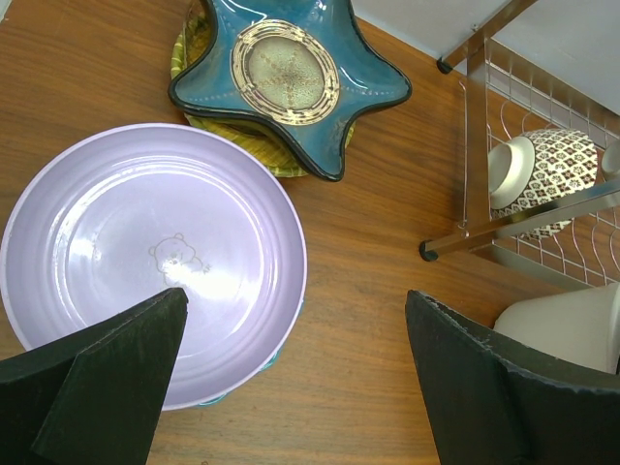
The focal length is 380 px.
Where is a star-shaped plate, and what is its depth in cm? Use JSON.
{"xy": [289, 67], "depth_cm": 34.5}
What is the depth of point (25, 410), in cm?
6.5
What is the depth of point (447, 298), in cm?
40.9
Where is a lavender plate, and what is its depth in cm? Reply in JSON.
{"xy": [147, 208], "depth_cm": 27.8}
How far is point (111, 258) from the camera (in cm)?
26.2
